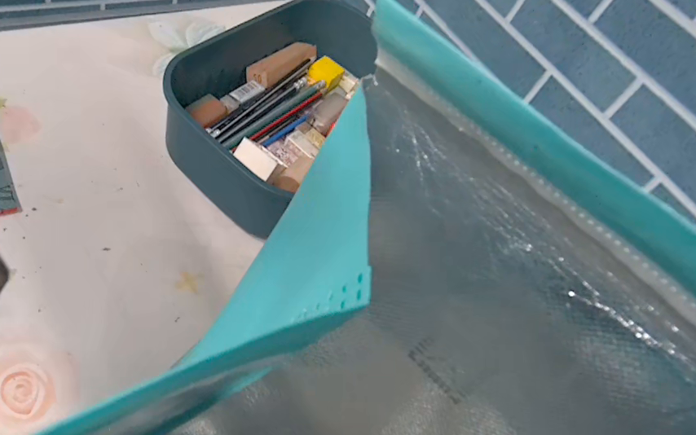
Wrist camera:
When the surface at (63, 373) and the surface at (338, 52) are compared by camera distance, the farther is the surface at (338, 52).
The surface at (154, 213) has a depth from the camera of 16.1 inches.
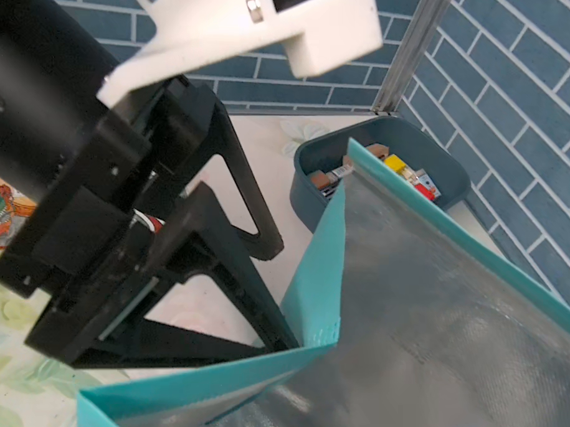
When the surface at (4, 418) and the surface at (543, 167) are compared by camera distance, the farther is the surface at (543, 167).
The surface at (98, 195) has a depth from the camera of 4.9 inches.
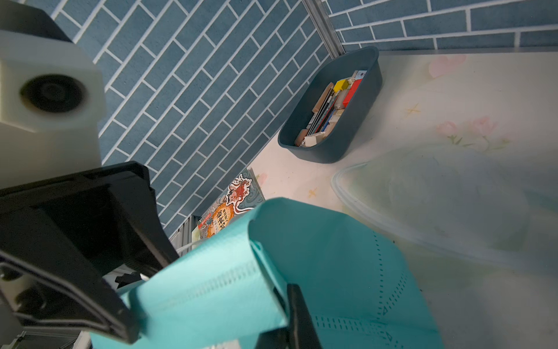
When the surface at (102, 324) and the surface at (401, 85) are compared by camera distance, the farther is the surface at (401, 85).
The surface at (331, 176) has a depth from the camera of 15.1 inches.
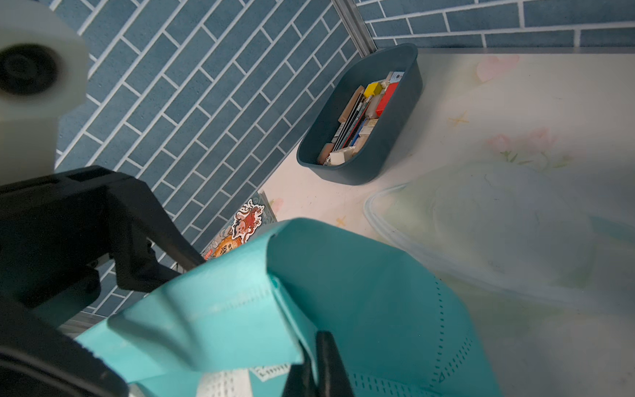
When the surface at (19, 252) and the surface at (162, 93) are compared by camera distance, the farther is the surface at (162, 93).
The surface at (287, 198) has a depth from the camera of 20.8 inches.
